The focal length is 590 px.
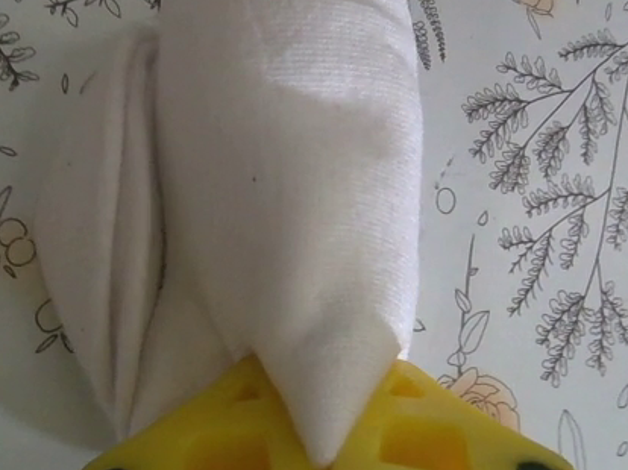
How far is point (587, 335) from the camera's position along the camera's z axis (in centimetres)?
15.9

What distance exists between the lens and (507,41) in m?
0.157

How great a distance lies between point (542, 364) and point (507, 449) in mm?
93

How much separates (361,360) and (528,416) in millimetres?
91

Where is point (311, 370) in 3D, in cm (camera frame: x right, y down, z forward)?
(0.0, 1.6, 7.4)

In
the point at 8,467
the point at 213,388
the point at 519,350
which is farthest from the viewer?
the point at 519,350

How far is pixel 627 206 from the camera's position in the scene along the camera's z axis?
0.169 metres

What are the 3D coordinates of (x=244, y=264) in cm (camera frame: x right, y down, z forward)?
(-1.0, 0.4, 8.3)

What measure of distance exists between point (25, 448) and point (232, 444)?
0.175 feet

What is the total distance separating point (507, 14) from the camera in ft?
0.518

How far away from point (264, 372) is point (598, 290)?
116 millimetres

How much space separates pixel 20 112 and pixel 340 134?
62 millimetres

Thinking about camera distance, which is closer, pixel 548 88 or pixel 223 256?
pixel 223 256

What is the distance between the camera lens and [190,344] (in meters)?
0.093

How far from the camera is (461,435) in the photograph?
70 millimetres

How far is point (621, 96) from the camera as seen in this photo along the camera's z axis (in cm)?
17.3

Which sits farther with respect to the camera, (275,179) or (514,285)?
(514,285)

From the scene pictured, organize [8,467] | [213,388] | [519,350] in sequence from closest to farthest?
[213,388] → [8,467] → [519,350]

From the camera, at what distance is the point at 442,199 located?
0.471 ft

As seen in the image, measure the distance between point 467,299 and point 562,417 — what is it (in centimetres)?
4.1

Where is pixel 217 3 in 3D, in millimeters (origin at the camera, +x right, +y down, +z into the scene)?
(-15, -36, 89)

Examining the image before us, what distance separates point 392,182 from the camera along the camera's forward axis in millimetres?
89

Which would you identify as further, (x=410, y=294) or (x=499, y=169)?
(x=499, y=169)
